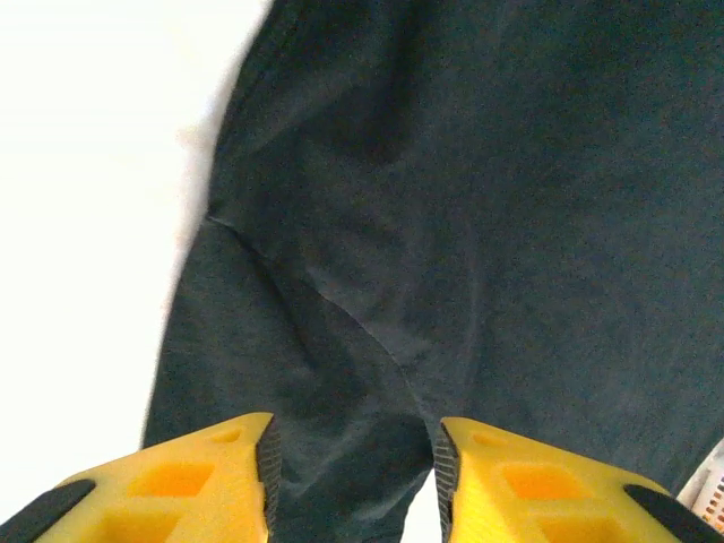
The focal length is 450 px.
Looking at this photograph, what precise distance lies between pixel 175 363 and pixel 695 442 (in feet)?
1.983

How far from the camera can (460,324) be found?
0.269m

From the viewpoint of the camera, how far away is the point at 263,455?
8.1 centimetres

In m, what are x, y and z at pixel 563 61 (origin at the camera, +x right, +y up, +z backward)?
(0.121, 0.123, -0.254)

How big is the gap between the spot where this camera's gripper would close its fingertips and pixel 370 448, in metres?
0.174

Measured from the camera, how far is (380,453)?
25.9cm

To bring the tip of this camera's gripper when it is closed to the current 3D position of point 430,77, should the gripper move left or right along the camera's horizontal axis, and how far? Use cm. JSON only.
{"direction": "right", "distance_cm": 3.6}

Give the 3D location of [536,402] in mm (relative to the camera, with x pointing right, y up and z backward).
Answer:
(138, -96, -335)

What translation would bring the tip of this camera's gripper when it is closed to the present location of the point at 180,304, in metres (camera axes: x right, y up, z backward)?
(-0.074, 0.022, -0.092)

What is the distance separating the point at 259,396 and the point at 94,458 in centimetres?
7.2

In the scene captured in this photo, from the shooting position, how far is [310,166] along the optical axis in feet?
0.641

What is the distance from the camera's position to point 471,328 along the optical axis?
275 millimetres

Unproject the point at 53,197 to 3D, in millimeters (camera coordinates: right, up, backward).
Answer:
(-106, 27, -155)

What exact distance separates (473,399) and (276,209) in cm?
19.0

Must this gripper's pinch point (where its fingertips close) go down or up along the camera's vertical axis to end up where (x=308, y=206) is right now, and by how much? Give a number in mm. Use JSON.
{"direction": "up", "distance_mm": 65}

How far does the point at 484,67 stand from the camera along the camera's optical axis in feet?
0.750

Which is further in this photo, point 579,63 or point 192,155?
point 579,63

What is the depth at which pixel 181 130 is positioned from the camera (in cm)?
16.9

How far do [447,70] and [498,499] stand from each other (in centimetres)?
20.7

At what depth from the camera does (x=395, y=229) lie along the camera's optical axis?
0.225m

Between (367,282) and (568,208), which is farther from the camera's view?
(568,208)

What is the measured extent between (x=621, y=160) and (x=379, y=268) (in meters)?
0.203

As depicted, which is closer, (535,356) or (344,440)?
(344,440)

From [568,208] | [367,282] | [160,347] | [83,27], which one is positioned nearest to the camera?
[83,27]

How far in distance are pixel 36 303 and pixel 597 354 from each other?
1.230 feet

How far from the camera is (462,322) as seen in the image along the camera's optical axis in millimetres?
269

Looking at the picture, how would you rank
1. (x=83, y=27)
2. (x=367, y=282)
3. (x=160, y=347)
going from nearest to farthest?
(x=83, y=27)
(x=160, y=347)
(x=367, y=282)
